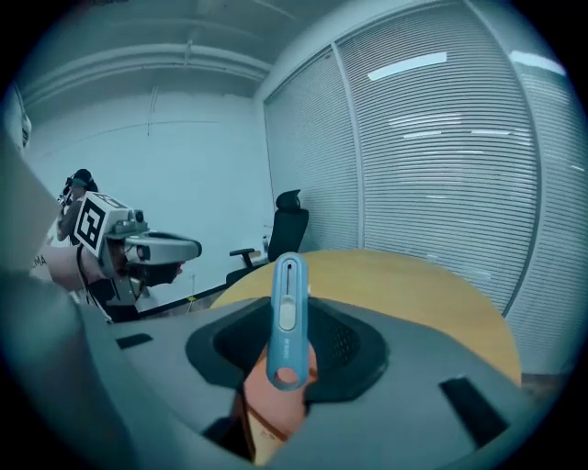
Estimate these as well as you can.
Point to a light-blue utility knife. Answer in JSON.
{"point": [287, 307]}

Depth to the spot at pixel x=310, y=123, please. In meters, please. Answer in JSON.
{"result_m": 1.03}

